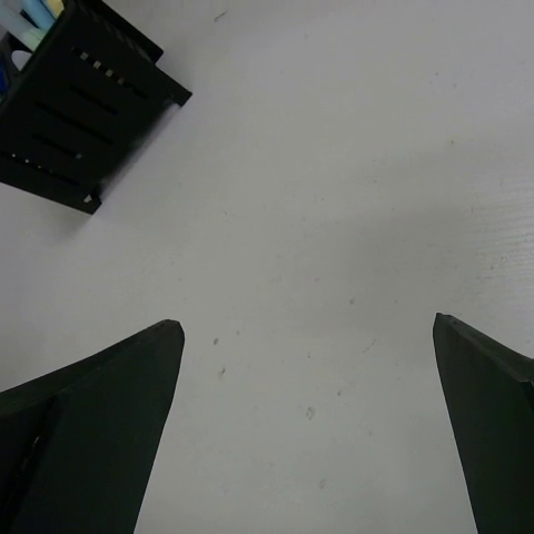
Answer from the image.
In gripper-forward terms, how far away is the organizer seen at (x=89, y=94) from the tips (m)? Leave out the unit.
0.313

Identify whether the organizer is left or right of the gripper in the image.
left

